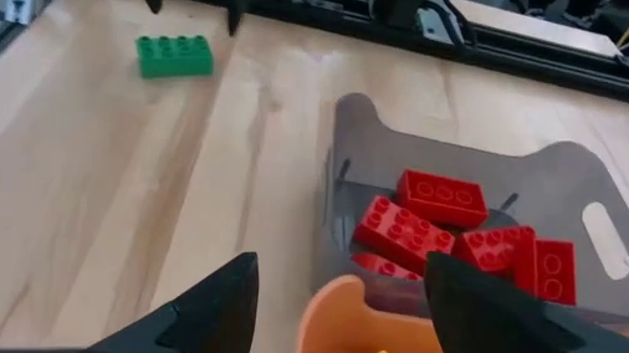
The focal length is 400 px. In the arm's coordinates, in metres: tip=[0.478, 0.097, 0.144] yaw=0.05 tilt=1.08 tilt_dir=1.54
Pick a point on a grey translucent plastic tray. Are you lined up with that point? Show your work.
Grey translucent plastic tray: pixel (598, 265)
Spot straight below the gripper: (303, 350)
Offset right in the image ≈ 0.197 m
Offset up in the image ≈ 0.077 m
Image right, in the arm's axes = (cos(yaw), sin(yaw)) = (cos(0.05), sin(0.05)) = (0.999, 0.050)
Image up, in the arm's axes = (-sin(yaw), cos(yaw)) = (-0.050, 0.999)
Move = offset right × image right + offset up × image up = 0.197 × (0.999, 0.050) + 0.077 × (-0.050, 0.999) = (0.193, 0.087) m
New position = tip + move = (0.478, 0.097) + (0.193, 0.087) = (0.671, 0.184) m
Length of the move = √(0.193² + 0.087²) = 0.212 m
Lined up (within 0.02 m)? 0.212 ≥ 0.02, so no
